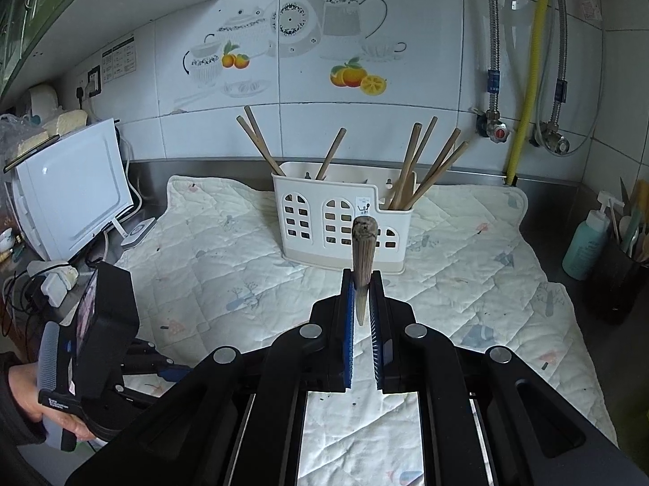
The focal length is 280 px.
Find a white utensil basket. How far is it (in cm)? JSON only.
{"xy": [317, 212], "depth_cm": 37.2}
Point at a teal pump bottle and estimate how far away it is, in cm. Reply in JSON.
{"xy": [591, 235], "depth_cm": 34.0}
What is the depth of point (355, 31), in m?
0.406
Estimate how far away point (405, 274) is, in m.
0.402
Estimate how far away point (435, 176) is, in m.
0.306
